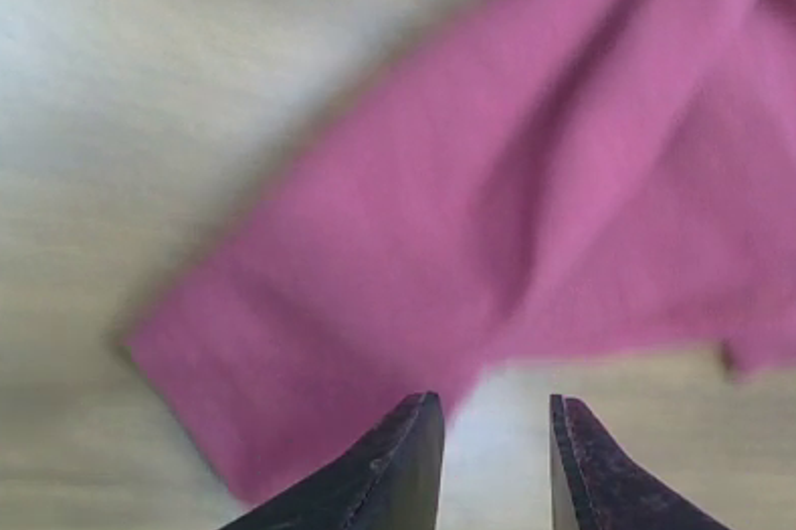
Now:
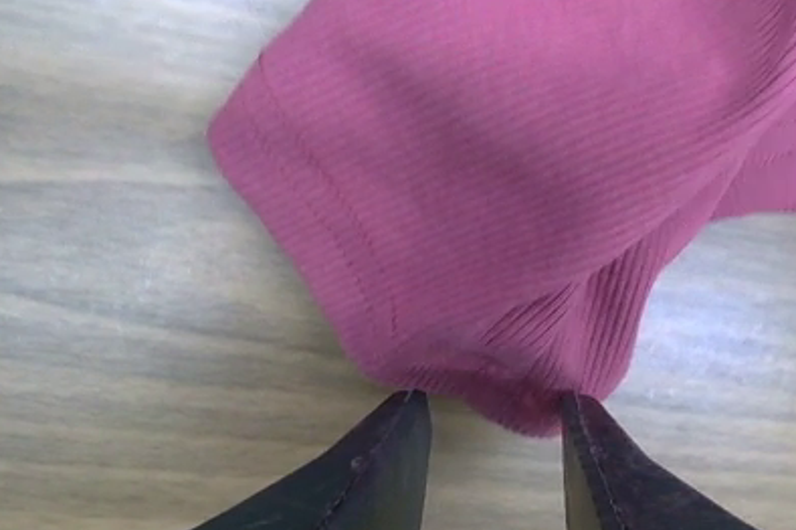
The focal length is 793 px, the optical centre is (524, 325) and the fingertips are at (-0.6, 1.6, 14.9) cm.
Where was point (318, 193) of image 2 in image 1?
[210, 375]
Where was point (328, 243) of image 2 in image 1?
[216, 410]
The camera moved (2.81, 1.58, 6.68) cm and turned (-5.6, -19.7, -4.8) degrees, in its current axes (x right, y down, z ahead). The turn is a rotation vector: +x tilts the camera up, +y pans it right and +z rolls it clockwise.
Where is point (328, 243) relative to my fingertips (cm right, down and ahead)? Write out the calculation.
Same point in image 1: (216, 410)
Lens distortion: small
With the camera's turn undone = (216, 410) rotated by (5.6, 19.7, 4.8) degrees = (501, 315)
Parallax in x = 501 - 328 = 173 px
Pixels from centre = 501 - 524 = -23 px
Depth = (focal length * move right - pixels from centre * move ahead) / parallax = (793 * 2.81 - (-23) * 6.68) / 173 = (2228.33 - (-153.64)) / 173 = 2381.97 / 173 = 13.8 cm
Right of the camera = (x - centre x) * depth / focal length = (328 - 524) * 13.8 / 793 = -3.4 cm
Down from the camera = (y - centre y) * depth / focal length = (243 - 325) * 13.8 / 793 = -1.4 cm
From the fingertips = (right, down, depth) - fingertips = (-3.4, -1.4, 13.8) - (-0.6, 1.6, 14.9) = (-2.8, -3.0, -1.1) cm
Between the fingers? no
